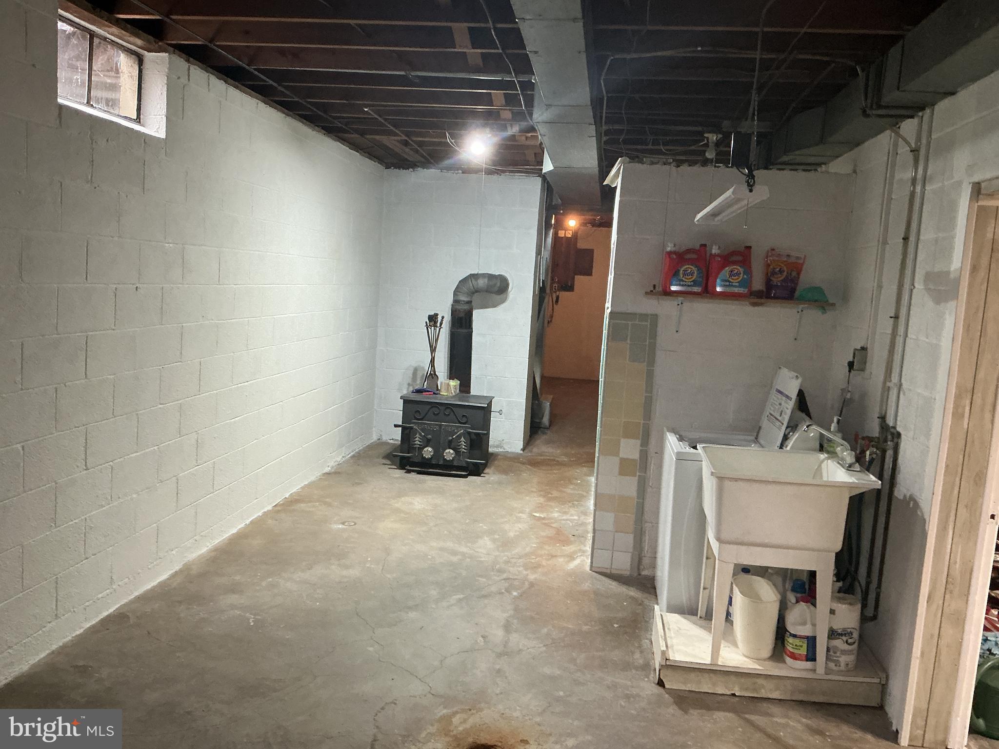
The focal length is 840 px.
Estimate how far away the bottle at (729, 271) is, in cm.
446.2
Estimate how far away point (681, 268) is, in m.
4.43
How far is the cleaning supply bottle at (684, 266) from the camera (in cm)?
449.1
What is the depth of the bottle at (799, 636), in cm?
355.9
